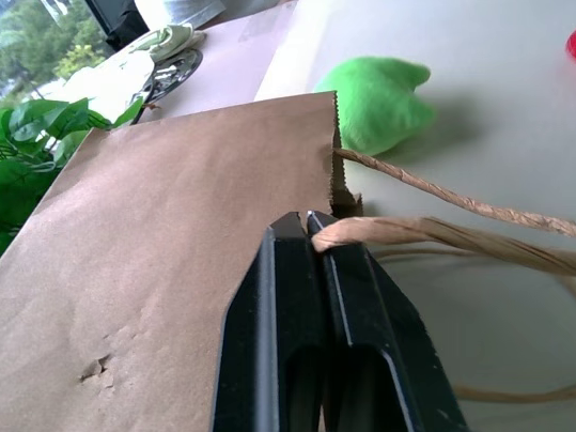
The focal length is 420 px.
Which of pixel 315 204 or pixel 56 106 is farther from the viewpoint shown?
pixel 56 106

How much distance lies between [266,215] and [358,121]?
0.479 ft

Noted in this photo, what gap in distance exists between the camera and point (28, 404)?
121mm

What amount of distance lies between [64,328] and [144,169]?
85mm

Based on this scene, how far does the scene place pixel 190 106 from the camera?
500 millimetres

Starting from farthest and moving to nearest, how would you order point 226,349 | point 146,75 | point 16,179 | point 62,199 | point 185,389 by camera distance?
1. point 146,75
2. point 16,179
3. point 62,199
4. point 185,389
5. point 226,349

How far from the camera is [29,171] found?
369mm

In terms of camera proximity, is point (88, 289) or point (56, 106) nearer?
point (88, 289)

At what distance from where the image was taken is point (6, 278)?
0.174 m

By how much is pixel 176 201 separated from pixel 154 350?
0.064 m

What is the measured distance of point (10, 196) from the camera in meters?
0.362

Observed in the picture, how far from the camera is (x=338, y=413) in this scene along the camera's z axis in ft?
0.222

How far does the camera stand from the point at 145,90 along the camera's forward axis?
54.0 centimetres

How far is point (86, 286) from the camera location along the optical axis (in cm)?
15.4

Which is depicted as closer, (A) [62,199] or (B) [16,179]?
(A) [62,199]

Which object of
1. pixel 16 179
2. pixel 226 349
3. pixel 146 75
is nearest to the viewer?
pixel 226 349

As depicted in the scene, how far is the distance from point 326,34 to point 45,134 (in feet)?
1.049

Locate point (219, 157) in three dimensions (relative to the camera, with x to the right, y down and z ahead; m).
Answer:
(-0.030, -0.026, 0.185)

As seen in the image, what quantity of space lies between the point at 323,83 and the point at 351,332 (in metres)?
0.269

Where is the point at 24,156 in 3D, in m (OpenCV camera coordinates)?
(-0.248, -0.056, 0.383)

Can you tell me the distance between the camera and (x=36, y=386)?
12.5cm

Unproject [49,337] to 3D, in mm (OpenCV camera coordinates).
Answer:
(-81, 41, 139)

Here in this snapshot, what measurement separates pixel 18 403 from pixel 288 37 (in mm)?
495
